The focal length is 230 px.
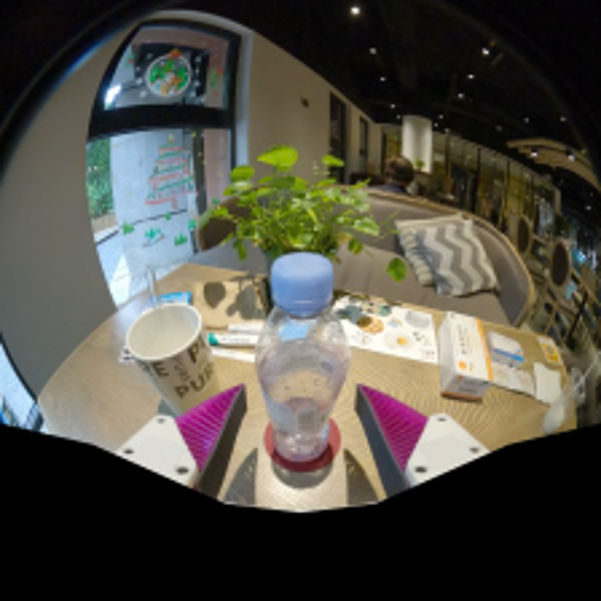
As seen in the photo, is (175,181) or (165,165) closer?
(165,165)

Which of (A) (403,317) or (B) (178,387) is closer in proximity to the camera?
(B) (178,387)

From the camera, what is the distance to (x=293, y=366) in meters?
0.116

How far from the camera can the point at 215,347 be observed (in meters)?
0.367

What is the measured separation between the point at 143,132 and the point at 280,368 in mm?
1386

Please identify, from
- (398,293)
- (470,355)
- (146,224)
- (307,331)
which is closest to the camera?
(307,331)

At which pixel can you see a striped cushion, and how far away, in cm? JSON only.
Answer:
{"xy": [444, 253], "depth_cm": 95.7}

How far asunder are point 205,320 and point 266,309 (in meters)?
0.118

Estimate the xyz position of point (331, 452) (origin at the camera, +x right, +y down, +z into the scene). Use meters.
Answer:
(0.034, 0.175, 0.225)

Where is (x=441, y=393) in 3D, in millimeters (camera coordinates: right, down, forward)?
(208, 140, 283)

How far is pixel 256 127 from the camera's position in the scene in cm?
144.1

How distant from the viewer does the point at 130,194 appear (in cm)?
85.0

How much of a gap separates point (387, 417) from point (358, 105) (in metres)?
5.240

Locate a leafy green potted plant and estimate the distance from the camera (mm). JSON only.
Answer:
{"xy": [291, 202], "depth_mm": 373}

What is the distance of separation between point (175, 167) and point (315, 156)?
2061 mm

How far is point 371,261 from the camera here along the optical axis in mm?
1185

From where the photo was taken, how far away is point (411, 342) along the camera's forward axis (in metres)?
0.381

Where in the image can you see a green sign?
(170, 76)

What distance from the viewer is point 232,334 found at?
1.277 ft

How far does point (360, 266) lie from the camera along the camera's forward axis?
1135 millimetres
